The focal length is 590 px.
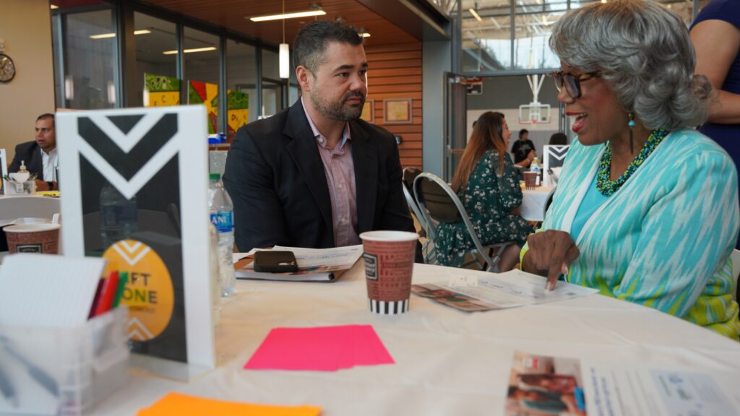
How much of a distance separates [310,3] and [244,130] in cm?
701

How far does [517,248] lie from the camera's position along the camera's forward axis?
434 cm

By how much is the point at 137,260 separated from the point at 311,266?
65 cm

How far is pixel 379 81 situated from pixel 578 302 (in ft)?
39.5

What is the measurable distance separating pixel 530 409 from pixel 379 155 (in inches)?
71.2

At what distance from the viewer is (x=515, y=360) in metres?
0.79

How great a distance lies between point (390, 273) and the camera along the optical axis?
100cm

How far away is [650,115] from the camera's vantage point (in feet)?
4.70

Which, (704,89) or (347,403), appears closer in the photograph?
(347,403)

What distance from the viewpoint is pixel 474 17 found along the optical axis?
12359 mm

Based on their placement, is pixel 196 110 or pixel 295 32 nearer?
pixel 196 110

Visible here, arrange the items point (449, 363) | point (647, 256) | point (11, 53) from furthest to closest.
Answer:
1. point (11, 53)
2. point (647, 256)
3. point (449, 363)

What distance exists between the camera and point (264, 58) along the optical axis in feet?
38.1

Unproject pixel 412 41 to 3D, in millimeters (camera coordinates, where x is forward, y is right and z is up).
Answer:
(12273, 893, 3461)

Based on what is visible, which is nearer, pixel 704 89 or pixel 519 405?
pixel 519 405

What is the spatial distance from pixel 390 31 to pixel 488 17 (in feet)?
8.03

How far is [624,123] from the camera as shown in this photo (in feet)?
4.99

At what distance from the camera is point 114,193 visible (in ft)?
2.49

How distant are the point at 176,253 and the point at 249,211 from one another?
53.4 inches

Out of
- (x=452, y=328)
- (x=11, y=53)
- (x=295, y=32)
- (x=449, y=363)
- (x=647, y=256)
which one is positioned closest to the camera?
(x=449, y=363)

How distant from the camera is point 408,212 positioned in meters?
2.58

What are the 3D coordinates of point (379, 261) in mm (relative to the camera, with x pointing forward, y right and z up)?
(983, 16, -88)

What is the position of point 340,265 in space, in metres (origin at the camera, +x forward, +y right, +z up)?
(1.37, -0.07, -0.13)
